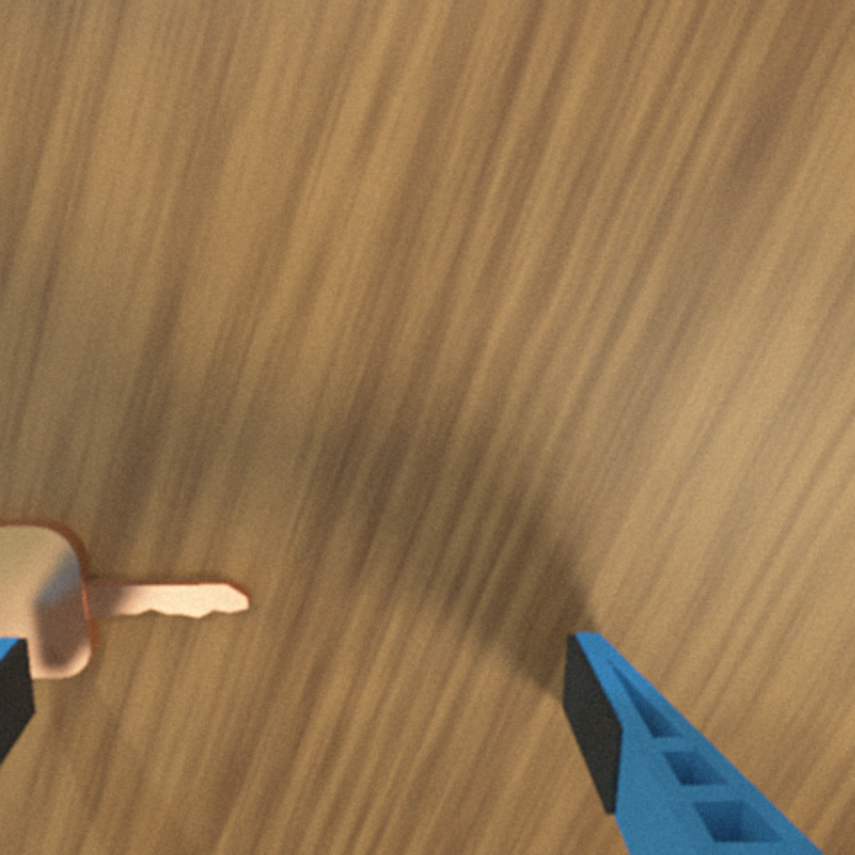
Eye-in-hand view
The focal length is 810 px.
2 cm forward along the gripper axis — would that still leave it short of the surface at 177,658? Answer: Nope
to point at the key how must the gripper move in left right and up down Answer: 4.2 cm left and 1.2 cm up
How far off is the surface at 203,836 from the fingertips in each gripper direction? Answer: 1.9 cm left, 3.7 cm down and 0.7 cm forward
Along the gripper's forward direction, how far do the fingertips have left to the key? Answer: 0.5 cm
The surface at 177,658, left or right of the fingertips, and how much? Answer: 2.1 cm left
